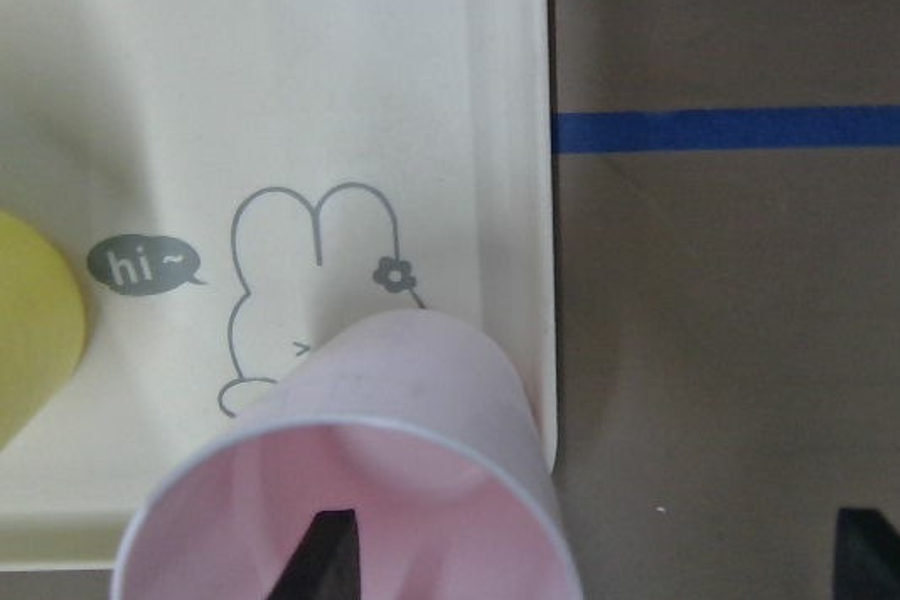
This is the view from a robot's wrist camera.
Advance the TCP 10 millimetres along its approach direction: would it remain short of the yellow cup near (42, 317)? Yes.
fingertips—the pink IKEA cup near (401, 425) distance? 57 millimetres.
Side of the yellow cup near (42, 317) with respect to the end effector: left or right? Left.
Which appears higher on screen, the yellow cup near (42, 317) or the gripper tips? The yellow cup near (42, 317).
